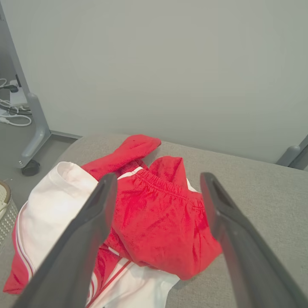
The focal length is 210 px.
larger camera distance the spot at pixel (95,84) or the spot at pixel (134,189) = the spot at pixel (95,84)
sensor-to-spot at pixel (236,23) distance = 49.7 cm
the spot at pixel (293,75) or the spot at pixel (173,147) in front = the spot at pixel (173,147)
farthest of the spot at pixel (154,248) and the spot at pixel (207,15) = the spot at pixel (207,15)
